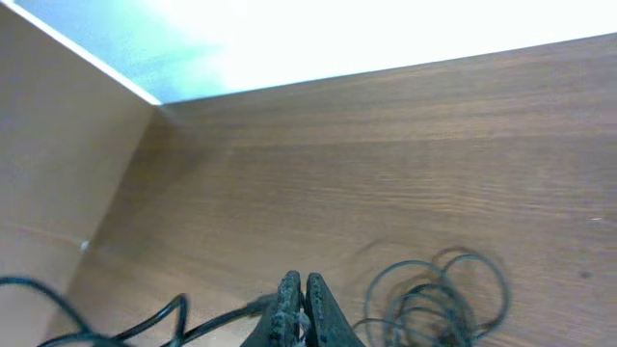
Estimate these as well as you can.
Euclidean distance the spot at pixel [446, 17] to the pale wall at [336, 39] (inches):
7
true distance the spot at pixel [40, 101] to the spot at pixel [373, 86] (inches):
28
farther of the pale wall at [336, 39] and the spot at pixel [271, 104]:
spot at pixel [271, 104]
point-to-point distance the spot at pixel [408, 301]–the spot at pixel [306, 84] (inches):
17
